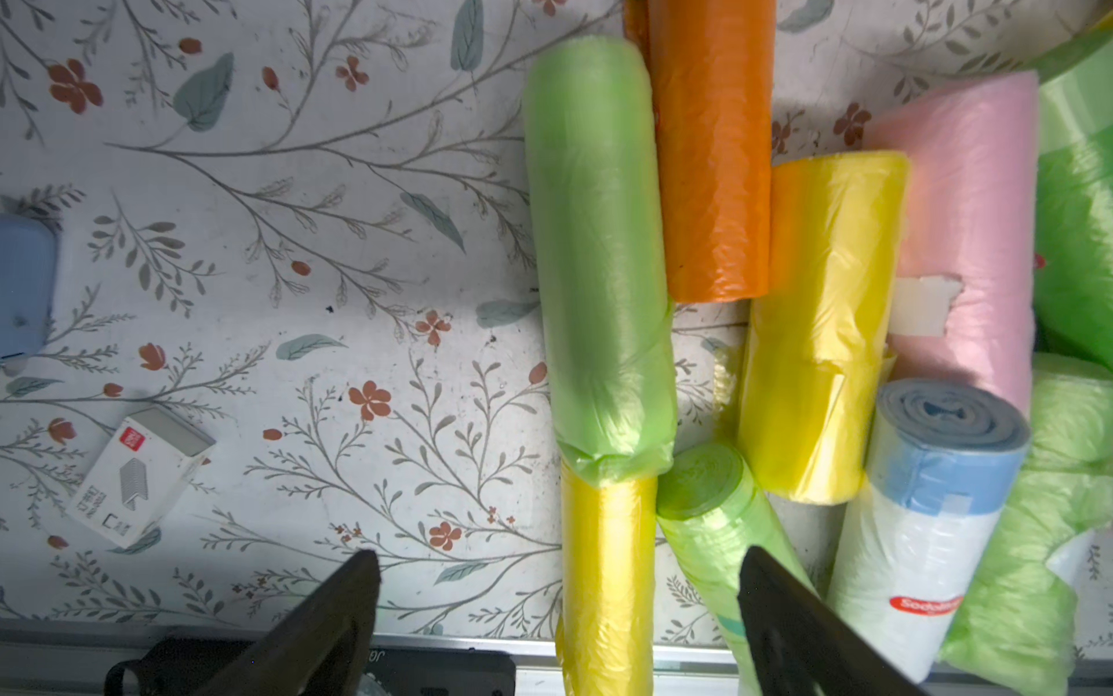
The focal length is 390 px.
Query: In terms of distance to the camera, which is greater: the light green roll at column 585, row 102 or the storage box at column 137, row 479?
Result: storage box
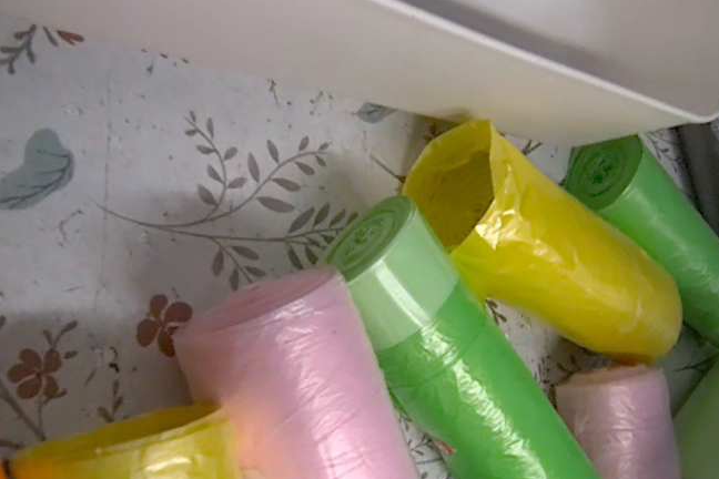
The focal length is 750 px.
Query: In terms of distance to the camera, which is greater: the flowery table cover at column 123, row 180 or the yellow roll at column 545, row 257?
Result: yellow roll
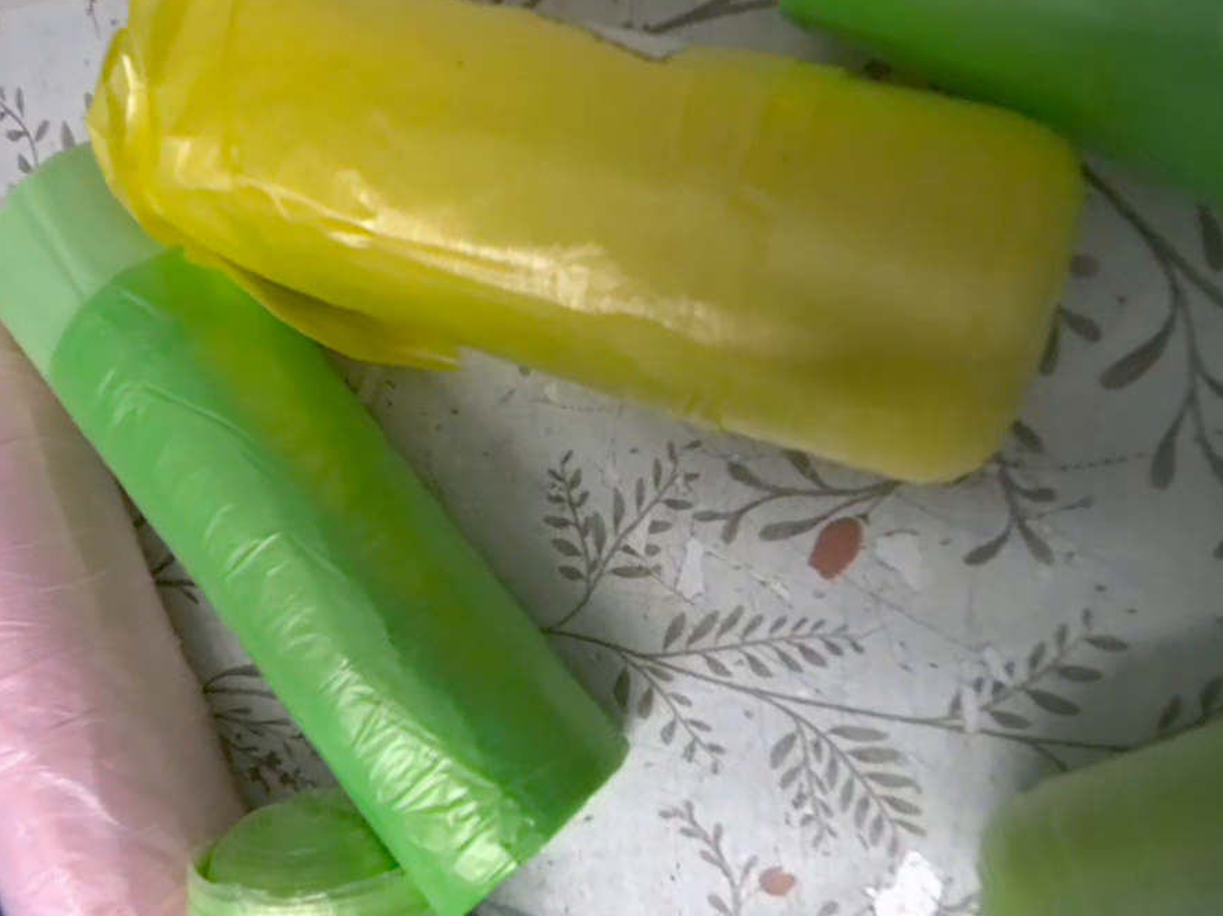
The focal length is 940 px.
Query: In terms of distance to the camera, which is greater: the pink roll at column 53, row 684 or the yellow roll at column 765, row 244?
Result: pink roll
